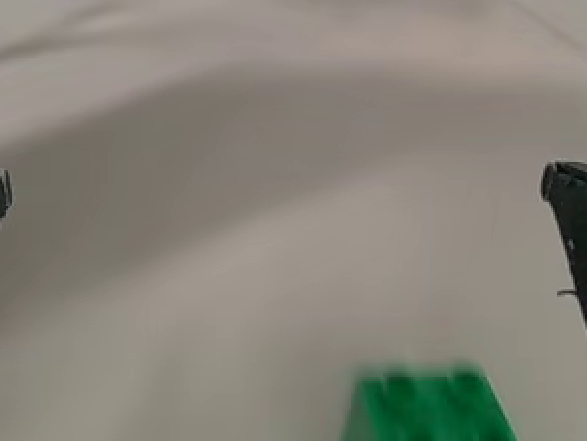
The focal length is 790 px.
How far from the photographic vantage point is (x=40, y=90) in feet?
1.137

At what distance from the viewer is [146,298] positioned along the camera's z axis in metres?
0.249

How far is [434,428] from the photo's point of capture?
0.572ft

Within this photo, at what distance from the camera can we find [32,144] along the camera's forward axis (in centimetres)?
31.1

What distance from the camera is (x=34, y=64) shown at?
365 mm

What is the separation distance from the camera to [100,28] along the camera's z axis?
407mm

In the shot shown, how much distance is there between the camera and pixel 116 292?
24.8cm

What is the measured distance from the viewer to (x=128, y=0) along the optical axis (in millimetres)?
440

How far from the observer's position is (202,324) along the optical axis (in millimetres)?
243

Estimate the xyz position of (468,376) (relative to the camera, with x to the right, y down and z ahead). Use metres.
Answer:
(0.039, 0.035, 0.186)
